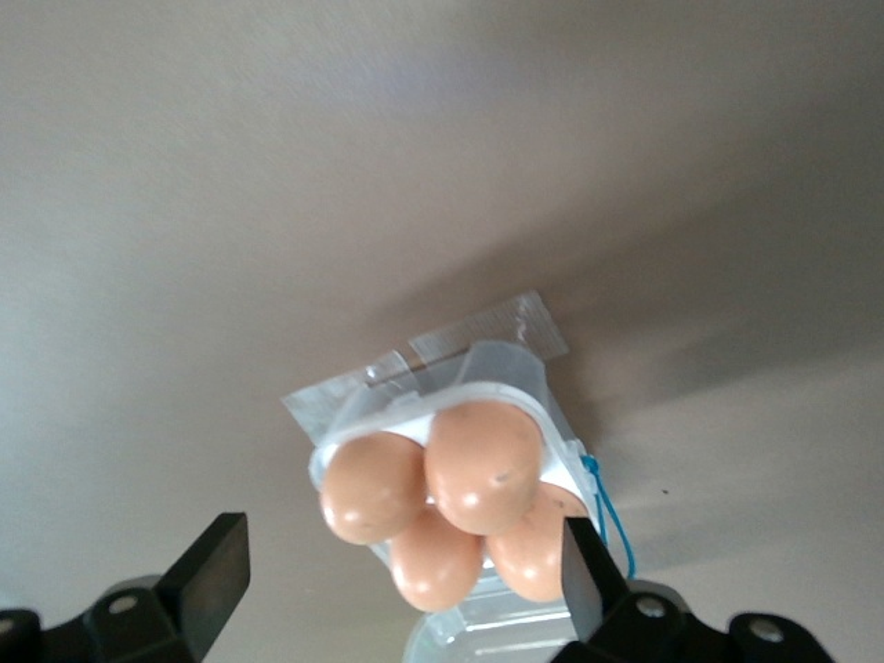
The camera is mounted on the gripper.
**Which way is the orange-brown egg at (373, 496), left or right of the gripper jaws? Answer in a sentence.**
To reach the orange-brown egg at (373, 496), the hand has to go left.

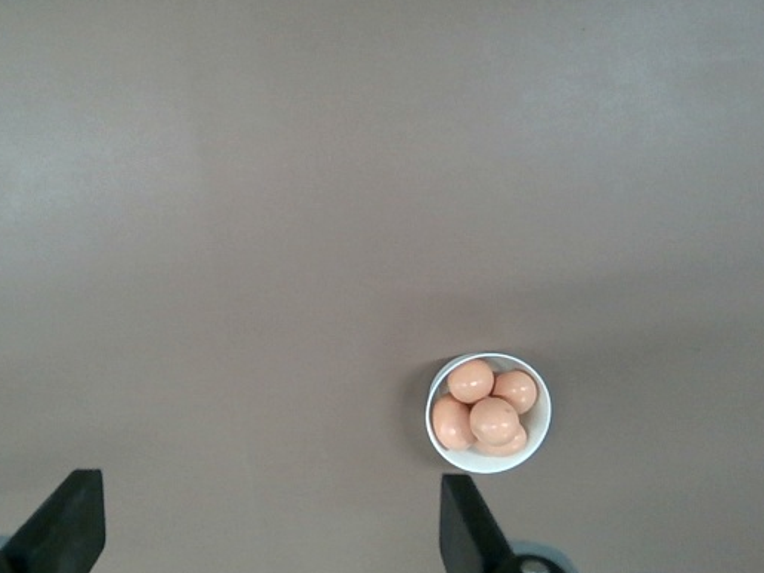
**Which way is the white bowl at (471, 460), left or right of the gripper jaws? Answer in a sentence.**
To reach the white bowl at (471, 460), the hand has to go right.

